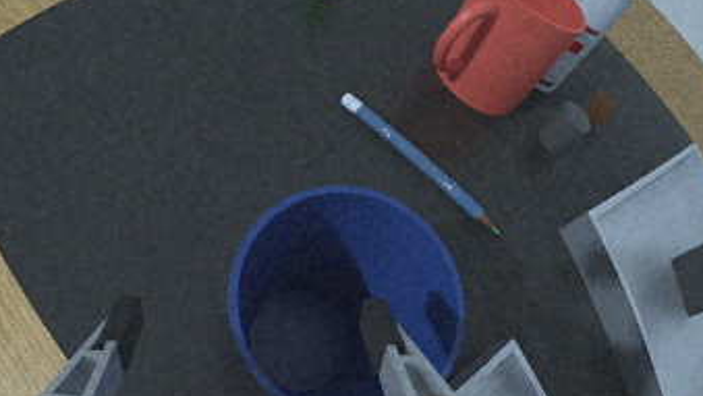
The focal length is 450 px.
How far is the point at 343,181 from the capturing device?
280mm

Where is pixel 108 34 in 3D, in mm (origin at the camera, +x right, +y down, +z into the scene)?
(-173, -128, 282)

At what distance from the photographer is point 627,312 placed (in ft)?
0.915

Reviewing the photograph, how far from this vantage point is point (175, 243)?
230mm

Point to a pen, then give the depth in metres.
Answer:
[417,160], 0.297 metres

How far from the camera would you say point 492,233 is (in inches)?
11.83

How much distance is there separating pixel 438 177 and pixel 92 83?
24.1cm

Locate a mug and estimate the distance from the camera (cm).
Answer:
(507,36), 28.8 cm

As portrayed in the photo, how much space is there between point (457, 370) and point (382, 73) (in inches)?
8.55

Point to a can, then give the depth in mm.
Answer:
(598, 9), 300 mm

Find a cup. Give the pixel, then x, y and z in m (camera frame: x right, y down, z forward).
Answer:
[326, 293], at (-0.013, 0.051, 0.235)

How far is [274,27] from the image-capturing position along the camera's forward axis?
0.327 m

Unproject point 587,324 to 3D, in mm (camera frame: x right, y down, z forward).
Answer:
(182, 87, 296)

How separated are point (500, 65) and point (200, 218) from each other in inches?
9.21

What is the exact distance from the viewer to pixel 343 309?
0.770 ft

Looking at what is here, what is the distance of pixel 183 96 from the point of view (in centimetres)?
27.5

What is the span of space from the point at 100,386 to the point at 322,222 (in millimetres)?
112

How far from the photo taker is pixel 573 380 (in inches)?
10.72

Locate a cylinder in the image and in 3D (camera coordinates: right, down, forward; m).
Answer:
[565,129], at (0.176, -0.058, 0.337)
